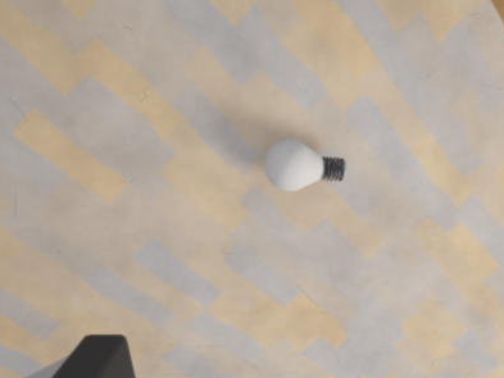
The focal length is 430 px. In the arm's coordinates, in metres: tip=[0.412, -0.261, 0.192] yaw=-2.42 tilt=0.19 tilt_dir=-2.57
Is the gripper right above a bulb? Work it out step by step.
Bulb: pixel (300, 165)
Spot straight below the gripper: (253, 128)
Error right in the picture ≈ 0.026 m
Error up in the picture ≈ -0.019 m
Picture right, in the arm's axes = (cos(yaw), sin(yaw)) = (cos(-2.42), sin(-2.42)) = (-0.751, -0.661)
Picture up, in the arm's axes = (-sin(yaw), cos(yaw)) = (0.661, -0.751)
Move = error right · picture right + error up · picture up = 0.026 · (-0.751, -0.661) + (-0.019) · (0.661, -0.751) = (-0.032, -0.003) m
Target = tip + move = (0.412, -0.261) + (-0.032, -0.003) = (0.380, -0.264) m
Length of the move = √((-0.032)² + (-0.003)²) = 0.032 m
Lined up (within 0.02 m)? 0.032 ≥ 0.02, so no
